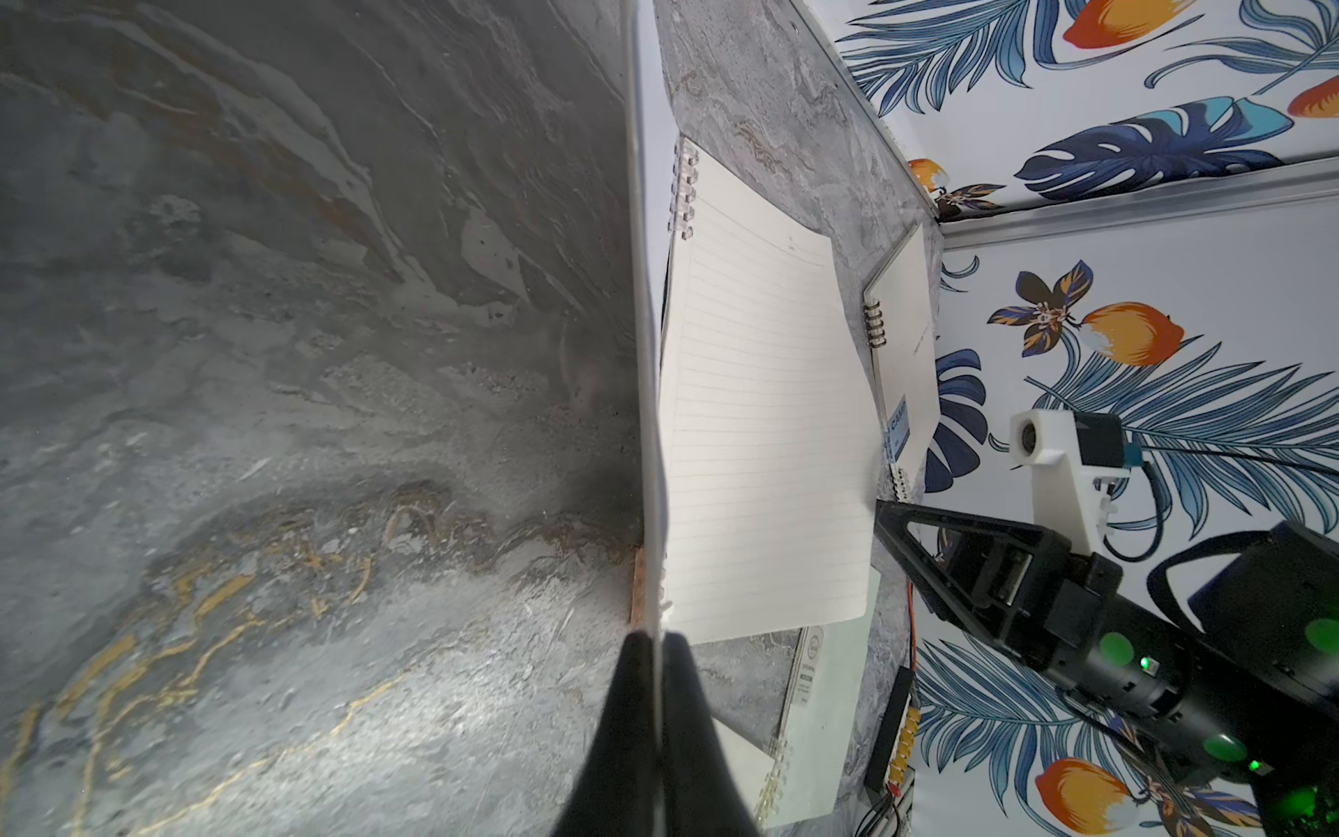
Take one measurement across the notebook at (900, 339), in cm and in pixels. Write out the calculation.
True size: about 27.3 cm
Endpoints: (892, 253), (915, 481)
Size in pixels = sqrt((915 - 892)^2 + (481 - 253)^2) = 229 px
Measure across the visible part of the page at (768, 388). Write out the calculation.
True size: about 29.8 cm
Endpoints: (764, 199), (774, 630)
Size in pixels = sqrt((774 - 764)^2 + (630 - 199)^2) = 431 px
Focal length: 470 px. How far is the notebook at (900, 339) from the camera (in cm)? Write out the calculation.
Distance from the camera = focal length * true size / size in pixels = 470 * 27.3 / 229 = 56.0 cm
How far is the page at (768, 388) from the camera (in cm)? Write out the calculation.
Distance from the camera = focal length * true size / size in pixels = 470 * 29.8 / 431 = 32.5 cm
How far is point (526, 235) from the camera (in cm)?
19.5
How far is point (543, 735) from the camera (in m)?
0.214
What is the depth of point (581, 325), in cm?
21.7
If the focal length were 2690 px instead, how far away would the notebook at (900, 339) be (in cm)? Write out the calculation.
Distance from the camera = focal length * true size / size in pixels = 2690 * 27.3 / 229 = 320.7 cm
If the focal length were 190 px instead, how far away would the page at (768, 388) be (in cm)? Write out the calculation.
Distance from the camera = focal length * true size / size in pixels = 190 * 29.8 / 431 = 13.1 cm
